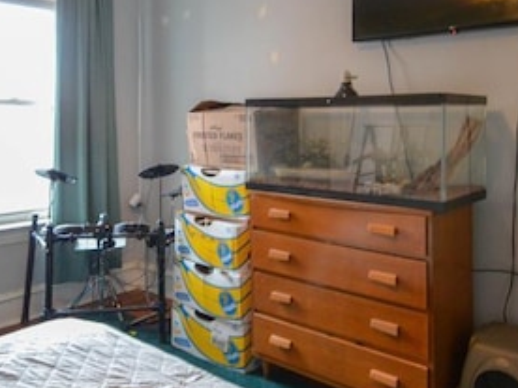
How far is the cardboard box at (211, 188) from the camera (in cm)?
288.7
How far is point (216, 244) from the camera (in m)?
2.865
